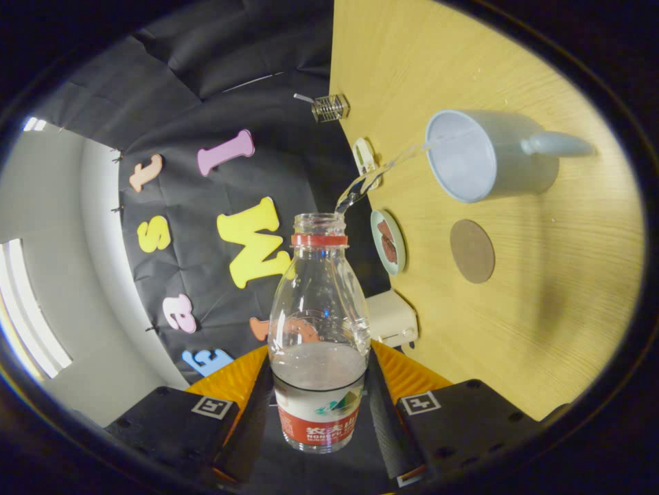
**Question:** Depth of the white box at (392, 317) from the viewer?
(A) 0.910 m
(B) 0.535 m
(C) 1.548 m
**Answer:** B

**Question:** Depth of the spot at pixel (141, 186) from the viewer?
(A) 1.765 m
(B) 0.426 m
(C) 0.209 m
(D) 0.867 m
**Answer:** D

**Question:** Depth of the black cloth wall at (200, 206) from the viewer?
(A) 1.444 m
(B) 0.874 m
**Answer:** B

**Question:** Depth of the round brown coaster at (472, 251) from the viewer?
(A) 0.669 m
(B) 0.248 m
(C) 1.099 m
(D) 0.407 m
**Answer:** B

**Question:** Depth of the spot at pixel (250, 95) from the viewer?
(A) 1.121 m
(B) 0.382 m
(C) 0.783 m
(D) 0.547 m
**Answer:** C

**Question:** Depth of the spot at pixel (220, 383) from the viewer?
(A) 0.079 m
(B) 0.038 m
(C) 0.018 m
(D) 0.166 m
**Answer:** A

